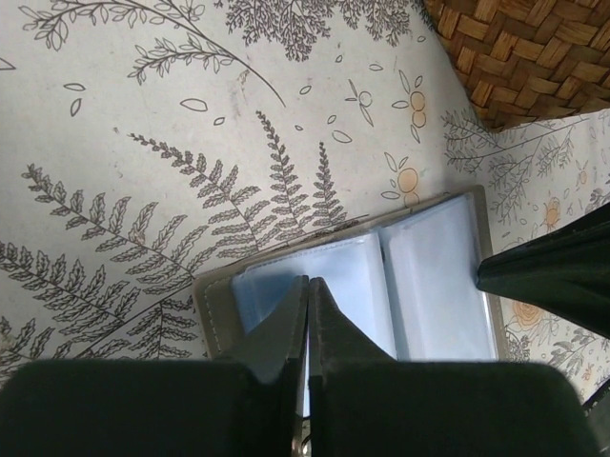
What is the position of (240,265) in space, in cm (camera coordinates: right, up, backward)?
(-2.2, -1.3, -14.4)

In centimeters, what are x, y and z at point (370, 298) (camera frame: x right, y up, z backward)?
(2.7, -2.9, -17.1)

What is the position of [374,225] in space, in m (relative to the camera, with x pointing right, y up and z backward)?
(0.030, 0.001, -0.176)

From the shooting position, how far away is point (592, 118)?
281 mm

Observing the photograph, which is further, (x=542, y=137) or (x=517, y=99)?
(x=542, y=137)

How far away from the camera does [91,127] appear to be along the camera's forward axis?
11.8 cm

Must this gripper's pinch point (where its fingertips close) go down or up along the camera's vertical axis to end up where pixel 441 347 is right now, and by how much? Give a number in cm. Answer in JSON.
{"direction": "down", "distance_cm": 3.7}

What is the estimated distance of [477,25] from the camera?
0.172 m

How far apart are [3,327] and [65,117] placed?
0.059 metres

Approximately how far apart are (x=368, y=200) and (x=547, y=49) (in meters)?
0.094

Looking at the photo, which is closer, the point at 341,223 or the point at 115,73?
the point at 115,73

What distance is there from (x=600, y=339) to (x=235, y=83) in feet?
1.087

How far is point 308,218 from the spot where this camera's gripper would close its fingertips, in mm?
26

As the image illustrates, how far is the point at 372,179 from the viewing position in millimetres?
174

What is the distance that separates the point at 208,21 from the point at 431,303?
14.6 cm

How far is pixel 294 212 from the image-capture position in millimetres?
155

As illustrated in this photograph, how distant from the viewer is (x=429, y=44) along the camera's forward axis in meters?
0.189

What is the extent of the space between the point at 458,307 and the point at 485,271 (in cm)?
2.2

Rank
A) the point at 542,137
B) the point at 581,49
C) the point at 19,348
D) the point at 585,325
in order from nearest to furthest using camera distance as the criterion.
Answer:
1. the point at 19,348
2. the point at 581,49
3. the point at 585,325
4. the point at 542,137

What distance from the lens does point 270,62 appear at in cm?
14.6

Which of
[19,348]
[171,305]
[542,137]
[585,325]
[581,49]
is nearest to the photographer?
[19,348]

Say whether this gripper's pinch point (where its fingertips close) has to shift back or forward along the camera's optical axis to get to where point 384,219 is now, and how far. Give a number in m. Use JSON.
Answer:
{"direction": "forward", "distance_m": 0.030}

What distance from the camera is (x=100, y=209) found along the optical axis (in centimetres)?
12.0

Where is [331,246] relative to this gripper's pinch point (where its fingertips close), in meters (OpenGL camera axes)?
(0.009, 0.013, -0.011)

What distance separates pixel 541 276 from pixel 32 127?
198mm

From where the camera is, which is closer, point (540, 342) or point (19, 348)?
point (19, 348)

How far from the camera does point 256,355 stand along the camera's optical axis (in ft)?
0.257
